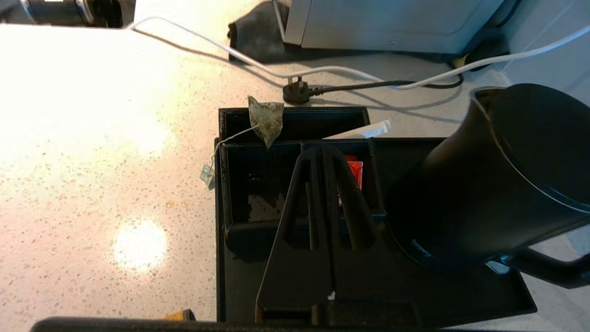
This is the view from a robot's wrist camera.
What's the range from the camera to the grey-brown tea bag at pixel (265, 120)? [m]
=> Around 0.272 m.
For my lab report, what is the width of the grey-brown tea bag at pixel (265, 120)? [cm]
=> Roughly 3.0 cm.
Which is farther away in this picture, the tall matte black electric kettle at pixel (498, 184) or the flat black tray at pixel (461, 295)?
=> I think the flat black tray.
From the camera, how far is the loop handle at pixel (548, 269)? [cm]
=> 29.6 cm or so.
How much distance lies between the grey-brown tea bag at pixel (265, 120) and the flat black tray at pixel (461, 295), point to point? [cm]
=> About 29.5 cm apart.
